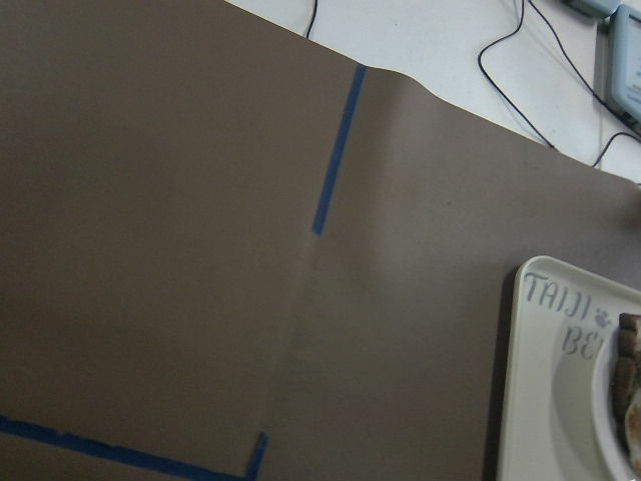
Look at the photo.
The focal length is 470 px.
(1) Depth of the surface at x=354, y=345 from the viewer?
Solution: Maybe 0.386 m.
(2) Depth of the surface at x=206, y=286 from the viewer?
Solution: Maybe 0.366 m.
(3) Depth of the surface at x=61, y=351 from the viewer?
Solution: Maybe 0.326 m.
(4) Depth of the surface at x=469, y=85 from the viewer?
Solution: Maybe 0.637 m.
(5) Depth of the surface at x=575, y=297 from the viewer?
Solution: Maybe 0.465 m.
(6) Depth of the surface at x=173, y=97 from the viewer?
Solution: Maybe 0.402 m.
